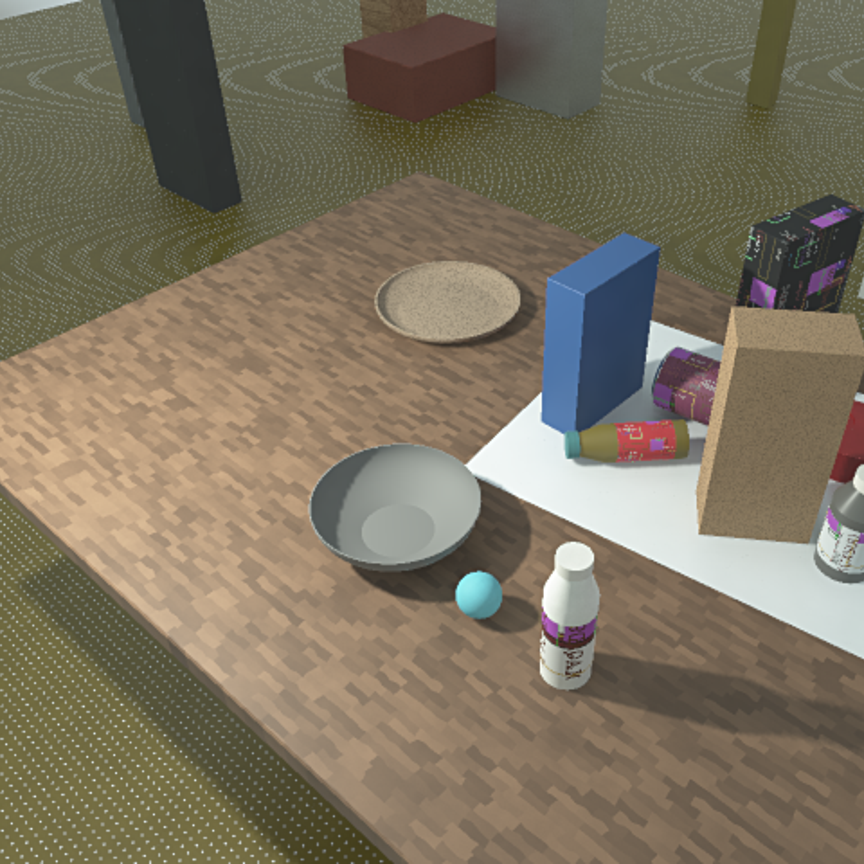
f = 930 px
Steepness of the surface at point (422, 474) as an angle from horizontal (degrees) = 38
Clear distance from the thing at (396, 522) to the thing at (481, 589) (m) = 0.029
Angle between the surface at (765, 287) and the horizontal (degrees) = 90
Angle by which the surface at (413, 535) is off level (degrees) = 0
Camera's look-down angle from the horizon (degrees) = 40
